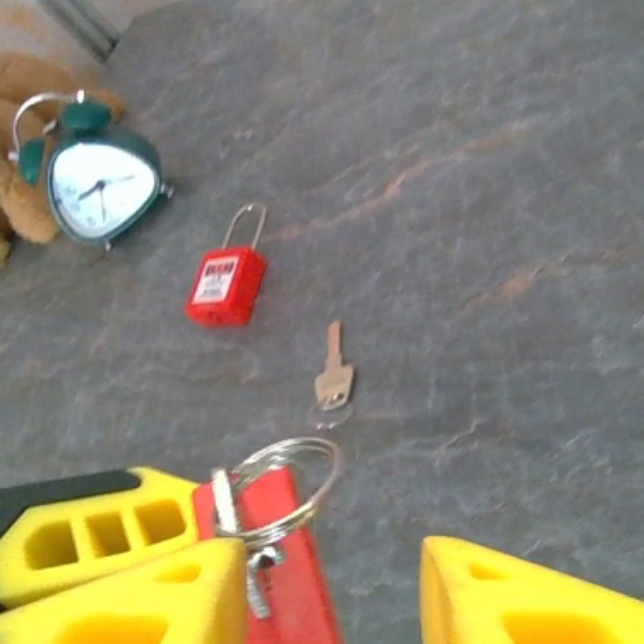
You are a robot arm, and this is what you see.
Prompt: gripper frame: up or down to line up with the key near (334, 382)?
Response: You'd move down.

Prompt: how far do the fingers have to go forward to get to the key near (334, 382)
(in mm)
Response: I'd say 231 millimetres.

